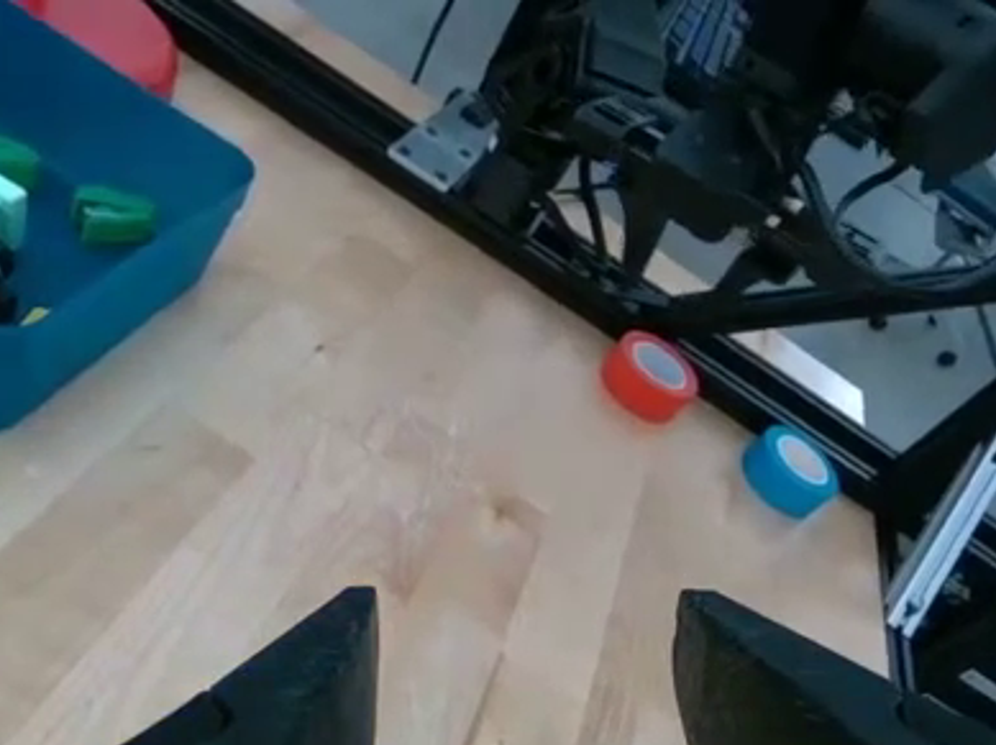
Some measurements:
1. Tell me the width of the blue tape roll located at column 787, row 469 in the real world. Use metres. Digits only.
0.060
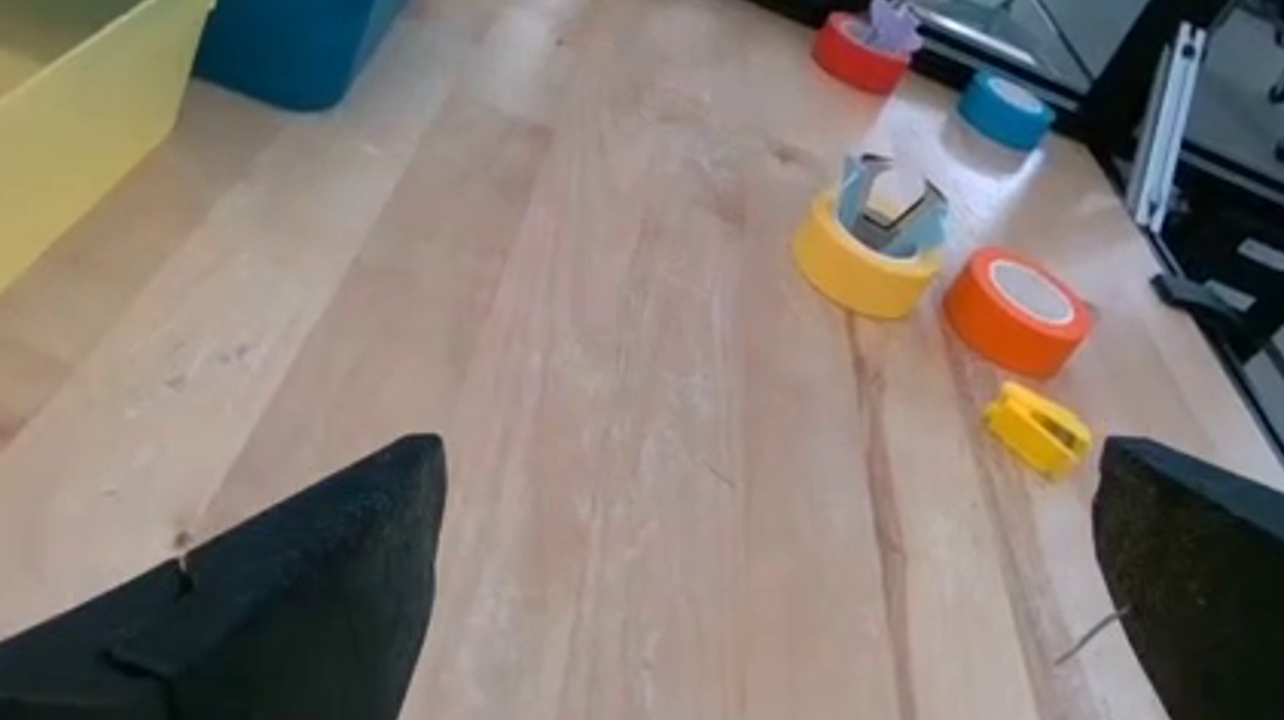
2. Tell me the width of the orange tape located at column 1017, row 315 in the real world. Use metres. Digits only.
0.059
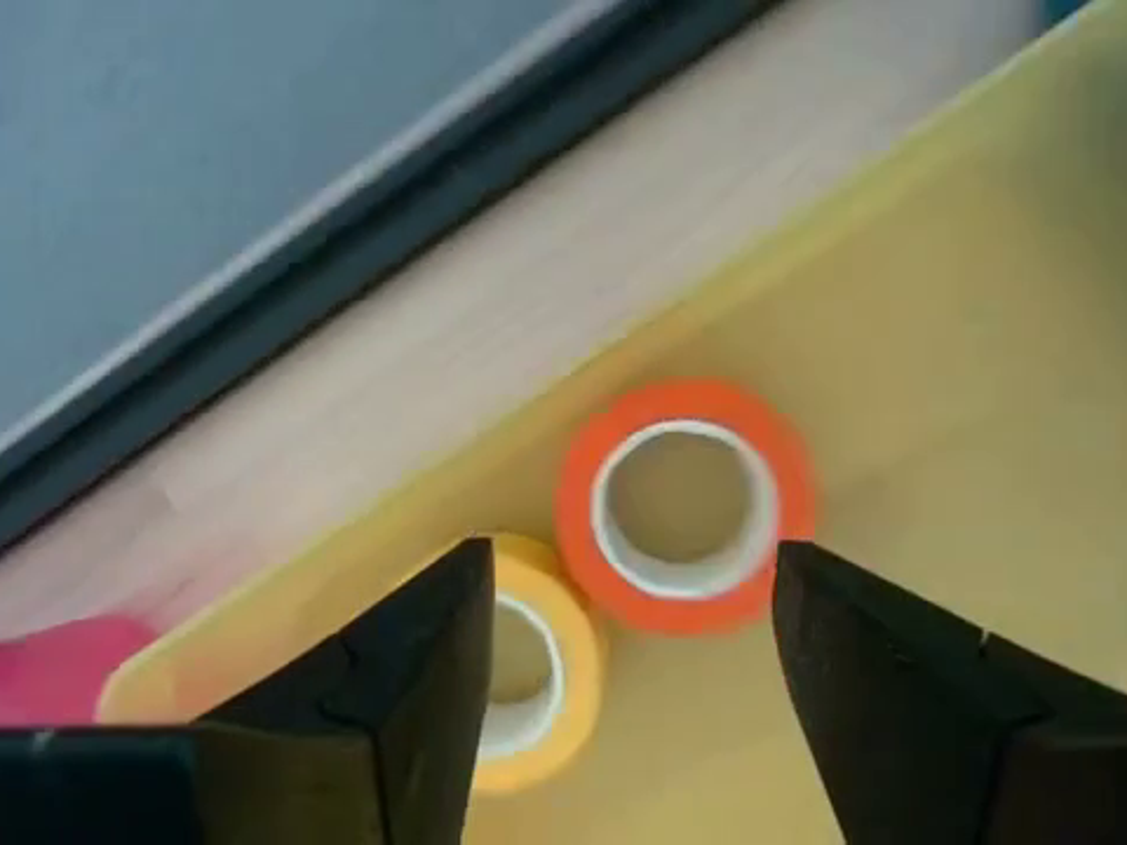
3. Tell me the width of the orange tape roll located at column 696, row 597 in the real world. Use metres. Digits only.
0.059
